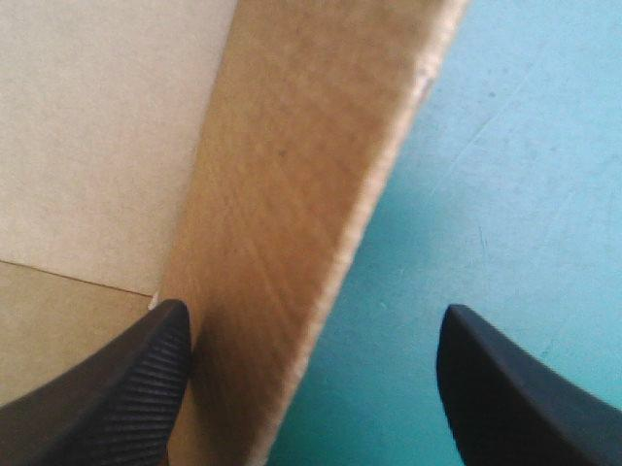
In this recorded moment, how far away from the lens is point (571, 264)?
0.621 ft

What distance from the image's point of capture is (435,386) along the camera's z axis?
20.1cm

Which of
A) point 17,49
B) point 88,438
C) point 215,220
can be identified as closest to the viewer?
point 88,438

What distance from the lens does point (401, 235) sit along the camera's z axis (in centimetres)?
19.2

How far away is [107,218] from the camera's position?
0.188 m

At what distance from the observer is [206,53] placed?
0.577 feet

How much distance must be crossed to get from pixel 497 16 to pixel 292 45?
0.102 metres

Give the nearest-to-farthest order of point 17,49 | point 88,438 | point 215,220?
point 88,438 → point 215,220 → point 17,49

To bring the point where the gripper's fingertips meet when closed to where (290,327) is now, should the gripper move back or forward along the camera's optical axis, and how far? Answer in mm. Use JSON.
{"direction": "back", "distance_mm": 36}

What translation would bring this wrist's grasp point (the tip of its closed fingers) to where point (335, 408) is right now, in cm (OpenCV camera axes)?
(1.0, 5.2, 8.3)

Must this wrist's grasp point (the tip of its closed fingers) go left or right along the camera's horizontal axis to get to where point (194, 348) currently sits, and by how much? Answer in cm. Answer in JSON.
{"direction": "left", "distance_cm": 3.2}

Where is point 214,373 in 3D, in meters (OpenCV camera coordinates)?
(-0.023, 0.039, 0.114)

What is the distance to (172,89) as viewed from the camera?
0.179m

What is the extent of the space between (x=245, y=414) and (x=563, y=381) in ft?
0.195

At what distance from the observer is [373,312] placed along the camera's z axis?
7.77 inches

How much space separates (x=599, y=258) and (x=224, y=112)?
152 mm

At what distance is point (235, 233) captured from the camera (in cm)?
11.9

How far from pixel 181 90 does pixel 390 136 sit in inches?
4.96

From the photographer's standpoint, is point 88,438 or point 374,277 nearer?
point 88,438

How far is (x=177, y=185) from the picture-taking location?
0.185 meters

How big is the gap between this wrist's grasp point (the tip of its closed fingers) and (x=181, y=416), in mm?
43

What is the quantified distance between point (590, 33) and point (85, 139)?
190mm

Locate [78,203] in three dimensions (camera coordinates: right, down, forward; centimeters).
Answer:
(-9.0, -0.3, 18.7)

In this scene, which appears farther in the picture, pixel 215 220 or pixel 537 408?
pixel 215 220

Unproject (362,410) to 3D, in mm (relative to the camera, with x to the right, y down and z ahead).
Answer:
(22, 85, 205)

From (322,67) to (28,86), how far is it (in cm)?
13.8
